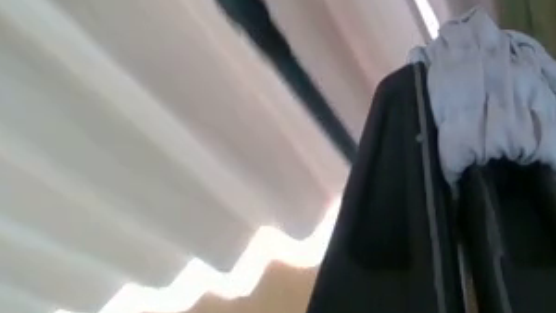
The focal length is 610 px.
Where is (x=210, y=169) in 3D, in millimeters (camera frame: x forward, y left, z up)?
(1066, 110, -20)

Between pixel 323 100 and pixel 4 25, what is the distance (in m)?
0.425

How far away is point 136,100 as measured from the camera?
2.970 ft

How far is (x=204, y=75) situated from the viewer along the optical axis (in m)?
0.868

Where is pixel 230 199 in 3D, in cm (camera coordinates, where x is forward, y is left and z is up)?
(115.1, 8.2, -7.6)

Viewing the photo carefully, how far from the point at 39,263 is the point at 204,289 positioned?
0.339 m

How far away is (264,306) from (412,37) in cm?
74.7

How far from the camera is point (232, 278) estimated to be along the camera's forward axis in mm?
1364

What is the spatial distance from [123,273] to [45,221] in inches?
9.40

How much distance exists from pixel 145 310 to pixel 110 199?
1.501 feet

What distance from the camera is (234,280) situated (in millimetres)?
1371

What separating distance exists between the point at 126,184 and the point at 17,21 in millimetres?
369

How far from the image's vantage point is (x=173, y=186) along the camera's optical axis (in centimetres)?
109.3

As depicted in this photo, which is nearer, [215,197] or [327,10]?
[327,10]

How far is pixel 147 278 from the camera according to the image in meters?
1.341

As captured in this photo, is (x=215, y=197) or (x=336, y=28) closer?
(x=336, y=28)

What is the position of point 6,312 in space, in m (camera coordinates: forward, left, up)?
(1.396, 0.553, -0.320)

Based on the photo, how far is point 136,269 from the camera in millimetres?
1303

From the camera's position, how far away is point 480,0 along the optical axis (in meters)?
0.807

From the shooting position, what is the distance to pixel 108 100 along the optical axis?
2.976ft
